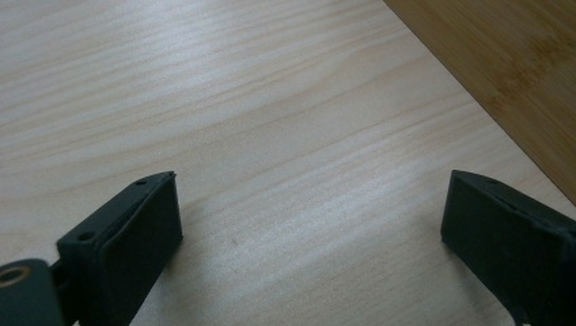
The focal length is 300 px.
In this photo, of point <129, 122> and point <257, 249>, the more distant one is point <129, 122>.
The 3D distance between point <257, 249> and point <444, 83> comes to one hundred nine millimetres.
The distance between the lens and point <329, 189> is one hundred nine millimetres.
Of the pair point <86, 261> and point <190, 37>, the one farther out is point <190, 37>.
Point <444, 83> sits one hundred thirty-two millimetres from the camera.
The distance from point <329, 189> to point <86, 261> is seventy-six millimetres.
The distance between the camera and point <328, 101> comes out to one hundred twenty-eight millimetres.
